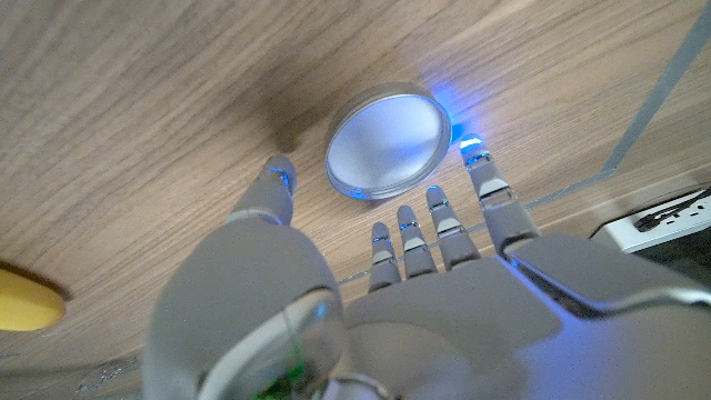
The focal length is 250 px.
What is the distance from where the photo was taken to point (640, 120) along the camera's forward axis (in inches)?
8.30

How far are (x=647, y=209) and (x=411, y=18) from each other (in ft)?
1.786

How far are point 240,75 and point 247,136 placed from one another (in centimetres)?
3.4

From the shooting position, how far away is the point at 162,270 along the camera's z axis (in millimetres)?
242

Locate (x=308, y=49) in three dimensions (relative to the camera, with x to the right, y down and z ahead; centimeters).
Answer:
(-2.2, -6.9, 11.4)

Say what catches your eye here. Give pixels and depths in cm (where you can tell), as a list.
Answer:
- jar lid (389,141): 16.1 cm
- banana (22,300)

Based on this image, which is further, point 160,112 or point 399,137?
point 399,137

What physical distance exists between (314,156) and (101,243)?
0.595ft

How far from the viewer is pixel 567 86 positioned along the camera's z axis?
16.4 centimetres

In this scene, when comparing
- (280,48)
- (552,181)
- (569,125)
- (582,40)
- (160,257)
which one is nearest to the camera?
(280,48)

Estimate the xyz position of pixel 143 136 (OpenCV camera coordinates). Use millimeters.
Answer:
(-113, -37, 131)

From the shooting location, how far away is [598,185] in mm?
296

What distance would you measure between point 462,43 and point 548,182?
0.211 meters

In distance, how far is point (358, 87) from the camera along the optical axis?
0.439ft

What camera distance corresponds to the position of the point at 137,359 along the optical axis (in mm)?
480

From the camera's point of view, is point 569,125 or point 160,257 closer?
point 569,125

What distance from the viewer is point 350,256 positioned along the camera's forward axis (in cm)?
30.8

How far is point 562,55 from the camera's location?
145mm
